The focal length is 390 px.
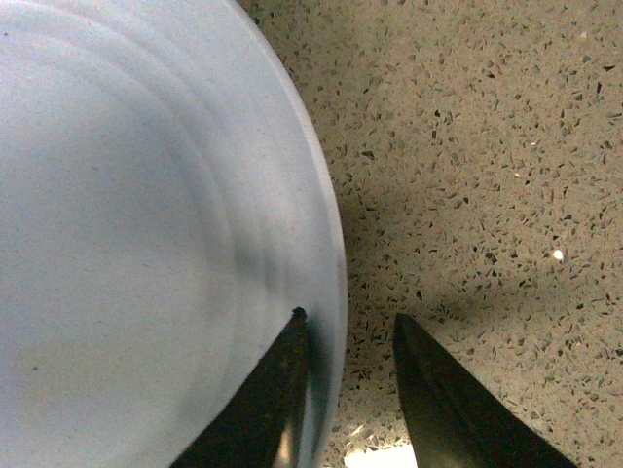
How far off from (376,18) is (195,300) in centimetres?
10.1

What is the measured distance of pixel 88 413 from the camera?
10.9cm

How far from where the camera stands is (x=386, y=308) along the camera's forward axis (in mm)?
113

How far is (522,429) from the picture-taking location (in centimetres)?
6.2

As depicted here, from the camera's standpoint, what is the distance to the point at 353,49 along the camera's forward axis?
0.388ft

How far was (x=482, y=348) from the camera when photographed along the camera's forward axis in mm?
113

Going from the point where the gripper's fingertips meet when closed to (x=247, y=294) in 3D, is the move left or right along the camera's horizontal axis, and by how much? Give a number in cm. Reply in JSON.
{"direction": "left", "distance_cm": 2.6}

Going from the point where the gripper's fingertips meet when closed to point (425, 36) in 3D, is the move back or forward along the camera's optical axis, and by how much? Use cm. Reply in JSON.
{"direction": "forward", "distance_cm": 1.9}

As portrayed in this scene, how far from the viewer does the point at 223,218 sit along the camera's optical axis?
10.9 centimetres

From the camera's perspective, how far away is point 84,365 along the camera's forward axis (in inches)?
4.30

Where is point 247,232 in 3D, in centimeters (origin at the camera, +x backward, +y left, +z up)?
(-10.9, 1.8, 0.2)

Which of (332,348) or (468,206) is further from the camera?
(468,206)

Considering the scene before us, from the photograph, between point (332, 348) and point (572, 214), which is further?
point (572, 214)

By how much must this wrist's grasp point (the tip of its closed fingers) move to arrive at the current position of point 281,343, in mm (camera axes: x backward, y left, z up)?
(17, 14, 0)

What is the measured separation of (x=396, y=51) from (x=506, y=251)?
6.9cm

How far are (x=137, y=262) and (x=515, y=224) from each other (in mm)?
111

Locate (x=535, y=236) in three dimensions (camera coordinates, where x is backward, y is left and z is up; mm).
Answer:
(-115, -67, 1)

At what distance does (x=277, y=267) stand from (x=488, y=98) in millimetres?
82

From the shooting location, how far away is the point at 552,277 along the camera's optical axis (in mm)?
114

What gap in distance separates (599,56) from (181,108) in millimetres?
126

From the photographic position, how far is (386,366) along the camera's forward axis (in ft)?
0.369

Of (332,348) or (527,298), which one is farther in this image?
(527,298)

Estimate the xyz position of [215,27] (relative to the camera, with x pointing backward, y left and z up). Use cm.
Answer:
(-9.4, 2.3, 5.1)

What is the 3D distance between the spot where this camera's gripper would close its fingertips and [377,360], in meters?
0.021

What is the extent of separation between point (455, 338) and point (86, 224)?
0.112m
